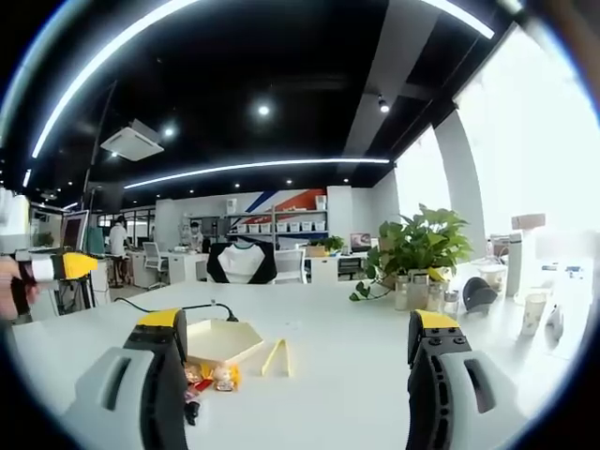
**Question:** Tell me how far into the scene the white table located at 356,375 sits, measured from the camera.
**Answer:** ~10.2 inches

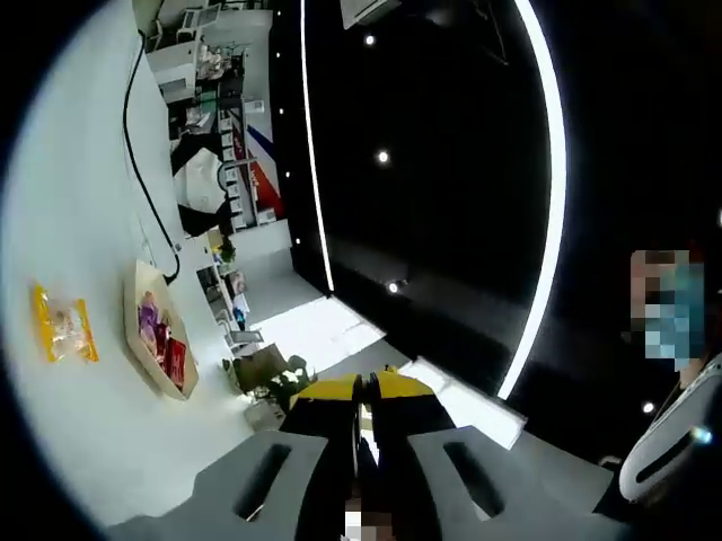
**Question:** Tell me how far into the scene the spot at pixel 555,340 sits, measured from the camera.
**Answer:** ~63.7 inches

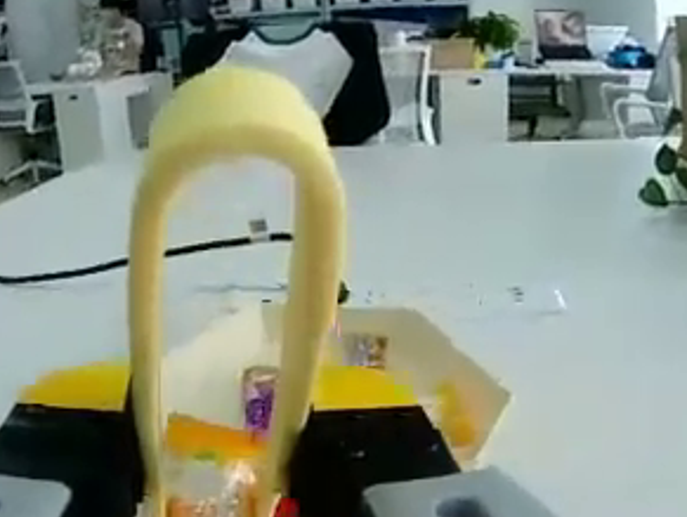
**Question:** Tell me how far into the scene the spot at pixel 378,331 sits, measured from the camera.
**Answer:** ~13.8 inches

